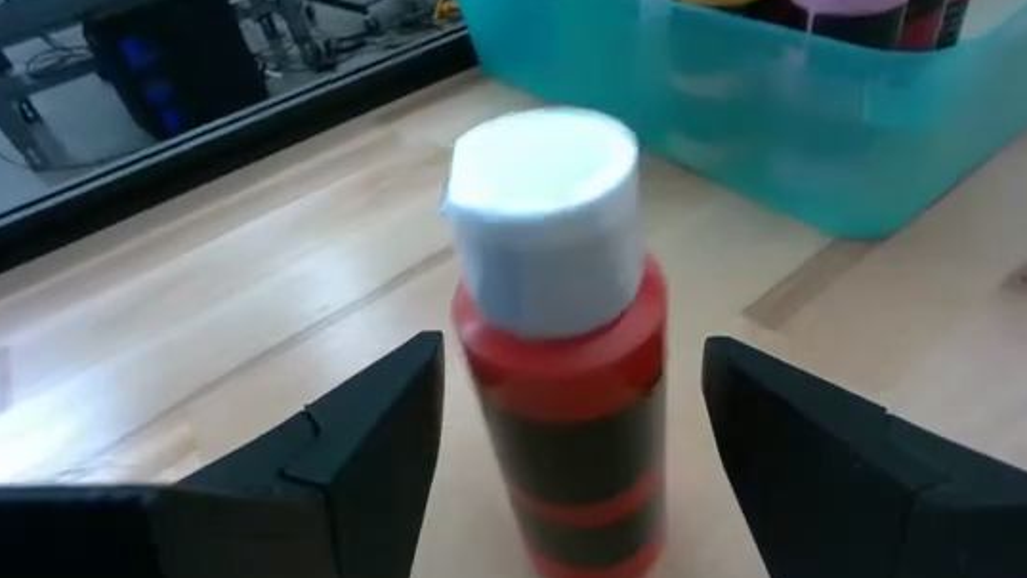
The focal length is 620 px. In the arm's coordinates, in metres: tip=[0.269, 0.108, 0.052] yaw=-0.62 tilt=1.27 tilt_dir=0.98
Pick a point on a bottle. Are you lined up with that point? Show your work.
Bottle: at (558, 401)
Spot straight below the gripper: (576, 359)
Error right in the image ~ -0.003 m
Error up in the image ~ -0.020 m
Image right, in the arm's axes = (cos(yaw), sin(yaw)) = (cos(-0.62), sin(-0.62)) = (0.814, -0.581)
Image up, in the arm's axes = (-sin(yaw), cos(yaw)) = (0.581, 0.814)
Move = error right * image right + error up * image up = -0.003 * (0.814, -0.581) + (-0.020) * (0.581, 0.814) = (-0.014, -0.015) m
New position = tip + move = (0.269, 0.108) + (-0.014, -0.015) = (0.255, 0.093) m
Distance to move = sqrt((-0.014)**2 + (-0.015)**2) = 0.021 m
Lined up (within 0.02 m)? 0.021 >= 0.02, so no
